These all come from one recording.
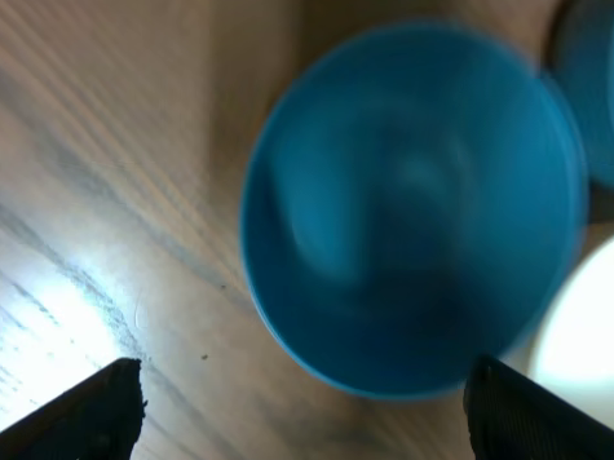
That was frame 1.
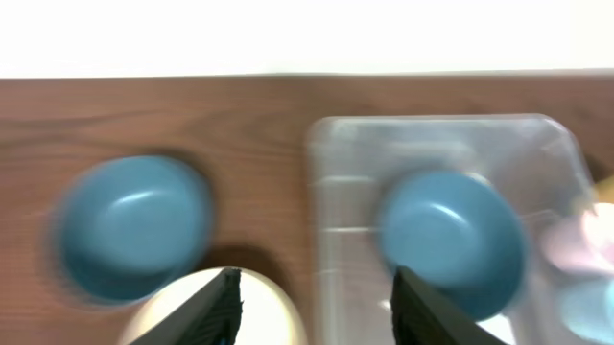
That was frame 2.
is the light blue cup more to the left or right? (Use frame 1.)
right
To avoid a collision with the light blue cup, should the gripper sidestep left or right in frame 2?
left
